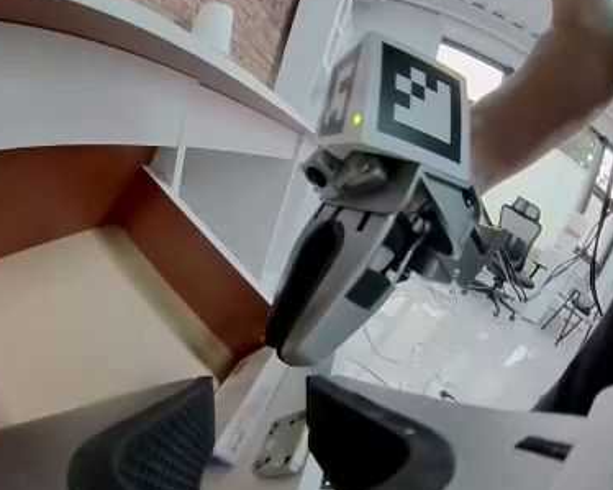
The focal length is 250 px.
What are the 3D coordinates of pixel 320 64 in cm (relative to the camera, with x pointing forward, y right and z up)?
(139.2, 12.0, 112.3)

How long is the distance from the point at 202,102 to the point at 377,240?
0.856ft

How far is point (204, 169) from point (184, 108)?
605 mm

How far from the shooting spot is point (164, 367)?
19.7 centimetres

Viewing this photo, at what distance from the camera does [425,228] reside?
126mm

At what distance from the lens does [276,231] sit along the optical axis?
0.816 meters

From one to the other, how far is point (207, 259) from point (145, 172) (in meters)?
0.122

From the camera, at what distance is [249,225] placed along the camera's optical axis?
81.0 cm

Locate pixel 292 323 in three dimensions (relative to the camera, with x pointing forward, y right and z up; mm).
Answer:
(134, -7, -44)

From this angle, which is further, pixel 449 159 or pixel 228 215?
pixel 228 215

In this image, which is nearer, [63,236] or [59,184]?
[59,184]

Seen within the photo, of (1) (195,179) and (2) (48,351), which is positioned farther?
(1) (195,179)

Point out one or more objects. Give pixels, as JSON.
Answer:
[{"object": "drawer", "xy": [22, 322]}]

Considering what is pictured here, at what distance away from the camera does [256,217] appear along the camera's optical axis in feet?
2.618

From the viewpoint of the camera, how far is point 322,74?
62.33 inches

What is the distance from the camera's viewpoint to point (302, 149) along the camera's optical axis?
0.723 metres

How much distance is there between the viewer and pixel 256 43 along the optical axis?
1.165 metres

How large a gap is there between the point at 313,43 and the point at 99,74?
1688 millimetres
